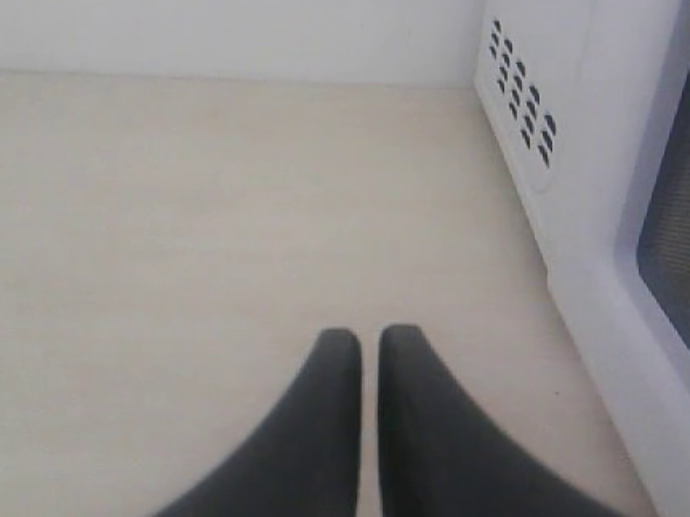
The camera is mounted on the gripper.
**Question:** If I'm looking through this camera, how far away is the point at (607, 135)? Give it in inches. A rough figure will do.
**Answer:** Roughly 14 in.

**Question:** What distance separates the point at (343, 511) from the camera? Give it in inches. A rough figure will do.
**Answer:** Maybe 3 in.

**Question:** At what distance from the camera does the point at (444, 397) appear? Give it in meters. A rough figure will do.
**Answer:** It's about 0.09 m away.

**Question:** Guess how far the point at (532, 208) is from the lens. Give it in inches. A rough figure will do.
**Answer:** About 18 in from the camera.

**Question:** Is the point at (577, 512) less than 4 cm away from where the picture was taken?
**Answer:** No.

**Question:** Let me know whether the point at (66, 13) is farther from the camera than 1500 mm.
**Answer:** No.

